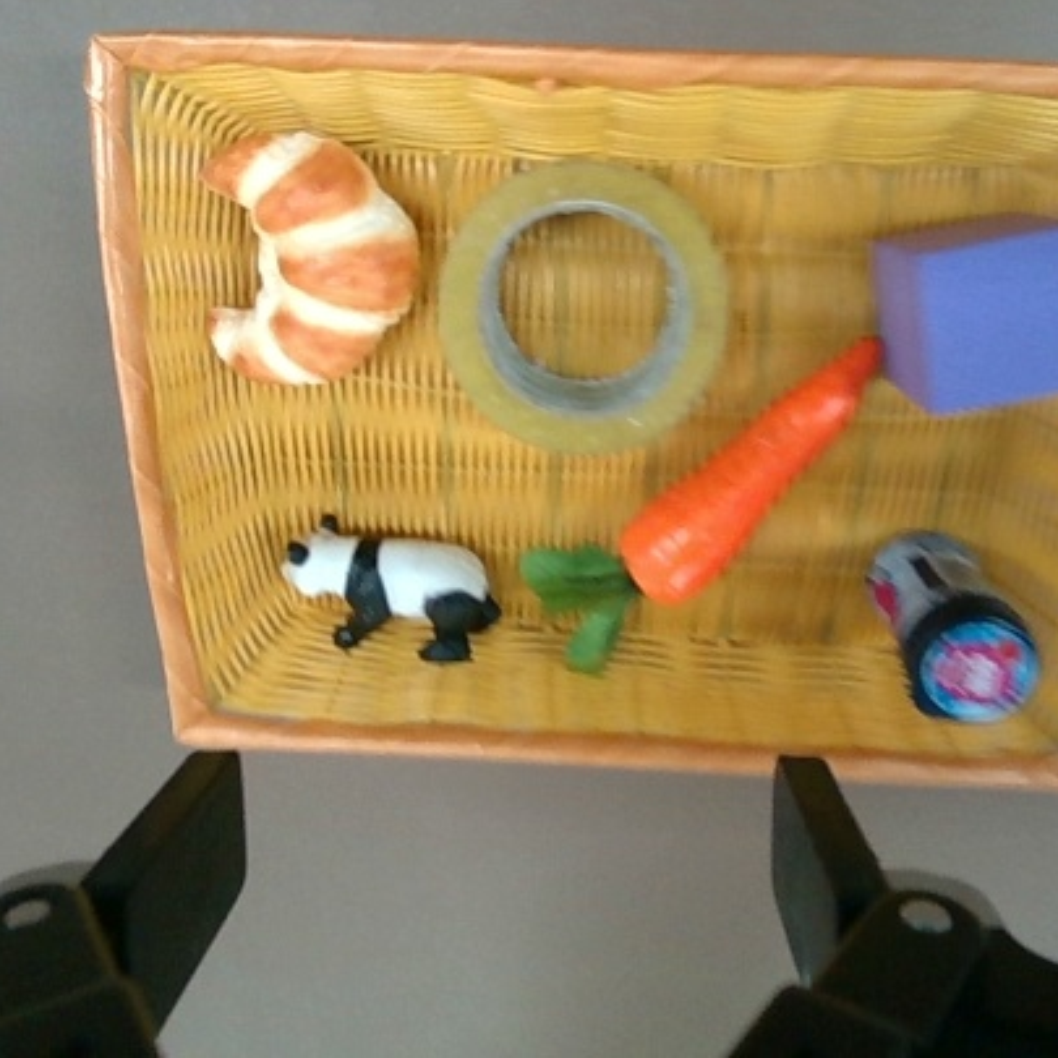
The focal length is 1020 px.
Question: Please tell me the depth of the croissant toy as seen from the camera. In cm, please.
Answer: Around 38 centimeters.

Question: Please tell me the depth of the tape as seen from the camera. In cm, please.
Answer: Around 39 centimeters.

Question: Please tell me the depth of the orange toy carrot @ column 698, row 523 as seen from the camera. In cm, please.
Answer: Around 41 centimeters.

